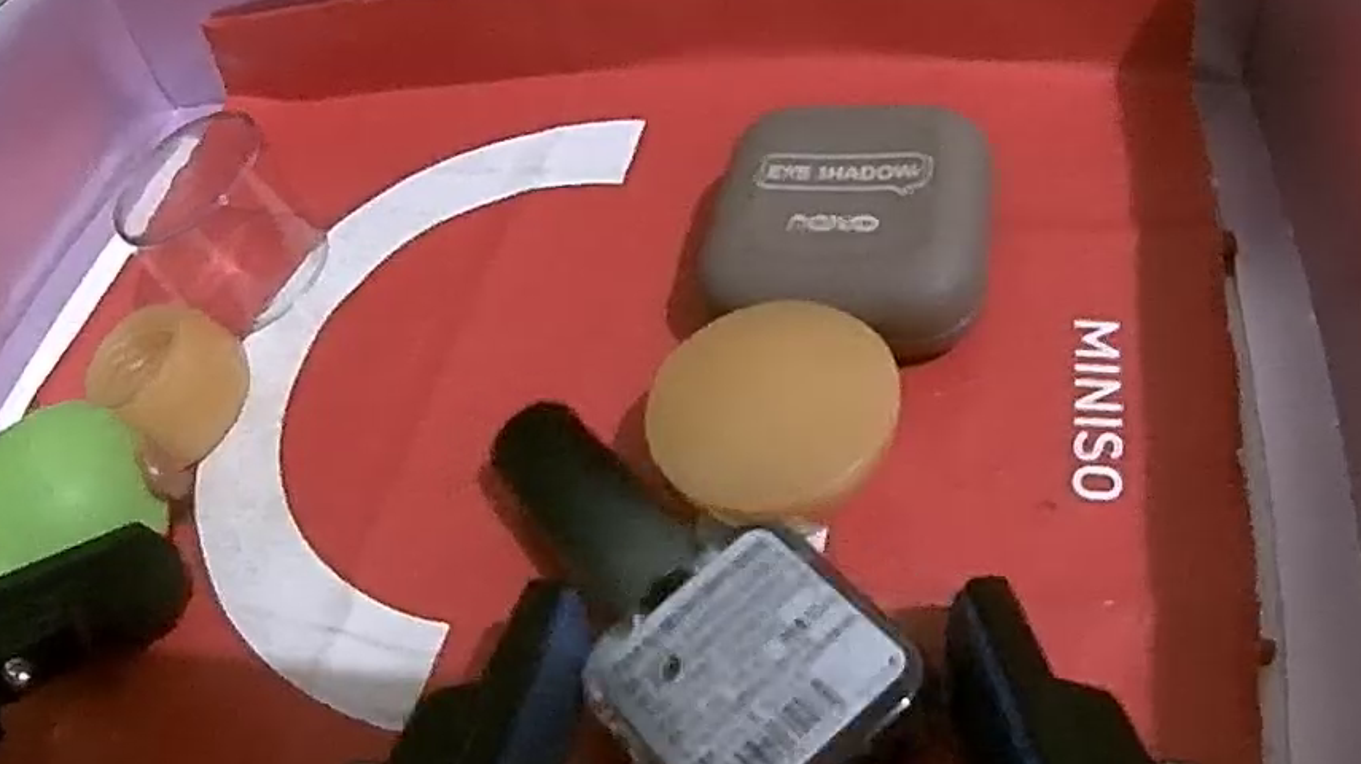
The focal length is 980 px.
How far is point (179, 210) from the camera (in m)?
0.181
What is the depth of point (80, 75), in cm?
22.4
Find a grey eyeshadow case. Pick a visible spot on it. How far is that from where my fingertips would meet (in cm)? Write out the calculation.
Where the fingertips would meet: pixel (769, 627), depth: about 12.9 cm
Grey eyeshadow case: pixel (849, 233), depth: about 15.7 cm
Forward = object depth - fingertip depth = 15.7 - 12.9 = 2.8 cm
Right of the fingertips: about 1.3 cm
Down from the fingertips: about -5.7 cm
Distance = sqrt(forward^2 + right^2 + down^2) = sqrt(2.8^2 + 1.3^2 + (-5.7)^2) = 6.5 cm
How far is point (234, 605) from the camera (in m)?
0.148
